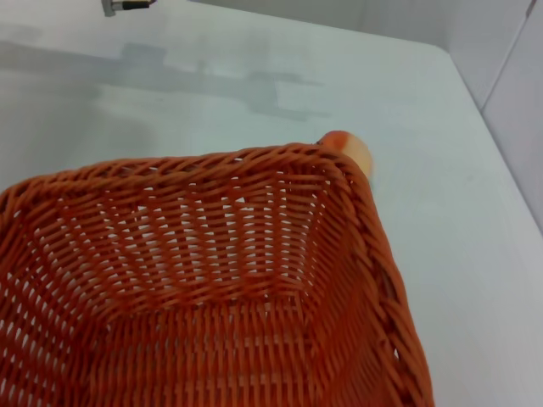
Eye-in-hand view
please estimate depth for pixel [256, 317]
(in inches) 14.2
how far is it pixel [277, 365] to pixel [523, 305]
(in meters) 0.216
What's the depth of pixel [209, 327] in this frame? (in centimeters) 35.1
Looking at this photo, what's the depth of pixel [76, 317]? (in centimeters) 32.6
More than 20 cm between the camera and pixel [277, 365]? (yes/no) Yes
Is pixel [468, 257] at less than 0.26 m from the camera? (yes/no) No
